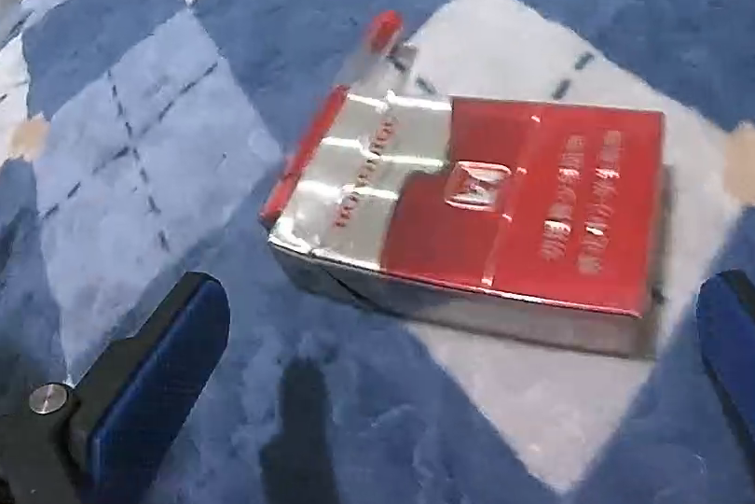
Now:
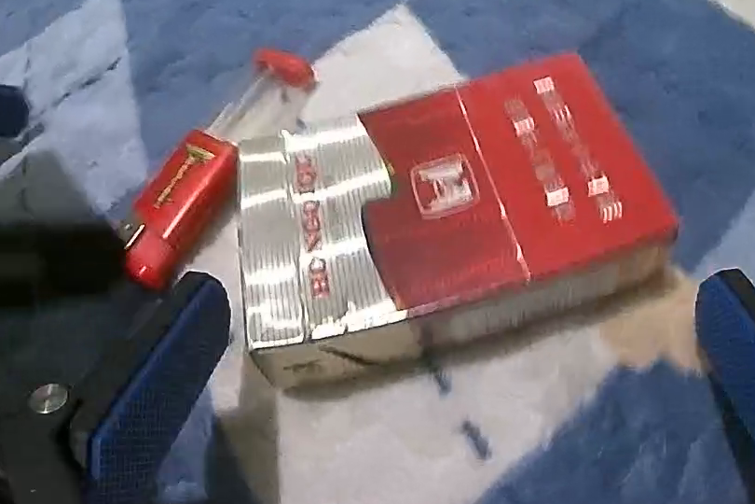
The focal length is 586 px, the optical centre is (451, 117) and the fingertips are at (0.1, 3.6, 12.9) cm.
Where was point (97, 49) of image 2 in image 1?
[187, 62]
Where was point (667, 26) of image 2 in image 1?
out of view
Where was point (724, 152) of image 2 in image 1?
out of view
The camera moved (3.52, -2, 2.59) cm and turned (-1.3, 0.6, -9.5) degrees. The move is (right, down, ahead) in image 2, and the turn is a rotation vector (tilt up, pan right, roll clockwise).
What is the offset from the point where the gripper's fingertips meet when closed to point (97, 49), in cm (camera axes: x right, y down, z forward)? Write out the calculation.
In image 1: (187, 62)
Lens distortion: too large to triangulate
Depth ≈ 20.8 cm
Right of the camera ≈ -14.6 cm
Down from the camera ≈ -2.8 cm
Offset = (right, down, depth) - fingertips = (-14.6, -2.8, 20.8) - (0.1, 3.6, 12.9) = (-14.7, -6.4, 7.9) cm
Would the fingertips close on that exact spot? no
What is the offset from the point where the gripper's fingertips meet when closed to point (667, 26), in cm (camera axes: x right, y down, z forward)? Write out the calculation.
In image 1: out of view, so can't triangulate
Depth ≈ 19.5 cm
Right of the camera ≈ 7.6 cm
Down from the camera ≈ -3.2 cm
Offset = (right, down, depth) - fingertips = (7.6, -3.2, 19.5) - (0.1, 3.6, 12.9) = (7.5, -6.8, 6.6) cm
Would the fingertips close on that exact spot? no
